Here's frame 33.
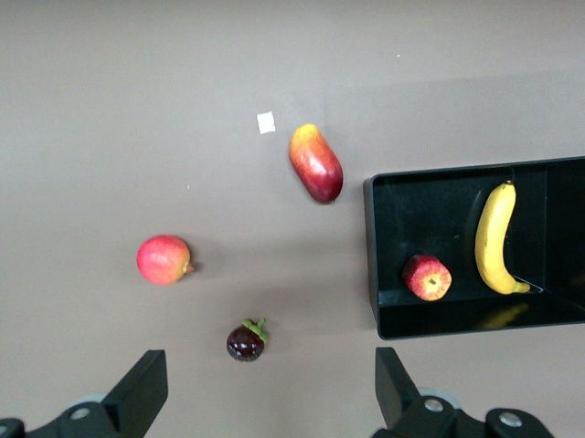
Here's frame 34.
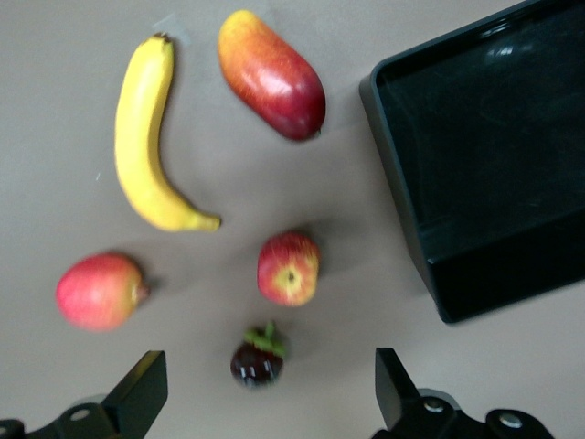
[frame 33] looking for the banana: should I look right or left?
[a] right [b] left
a
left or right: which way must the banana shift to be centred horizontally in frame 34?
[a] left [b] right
b
